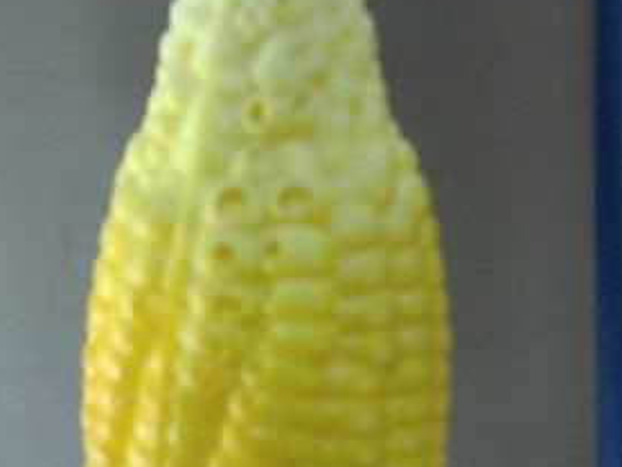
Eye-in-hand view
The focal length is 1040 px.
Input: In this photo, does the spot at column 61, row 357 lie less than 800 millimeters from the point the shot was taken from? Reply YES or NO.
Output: YES
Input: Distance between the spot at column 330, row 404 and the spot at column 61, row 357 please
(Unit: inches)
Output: 10.3 inches
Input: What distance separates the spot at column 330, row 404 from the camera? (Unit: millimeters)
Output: 113 millimeters
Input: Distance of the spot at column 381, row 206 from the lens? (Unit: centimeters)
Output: 11.5 centimeters
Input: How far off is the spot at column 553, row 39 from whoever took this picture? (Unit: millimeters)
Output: 351 millimeters
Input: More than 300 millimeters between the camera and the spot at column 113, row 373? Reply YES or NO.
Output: NO
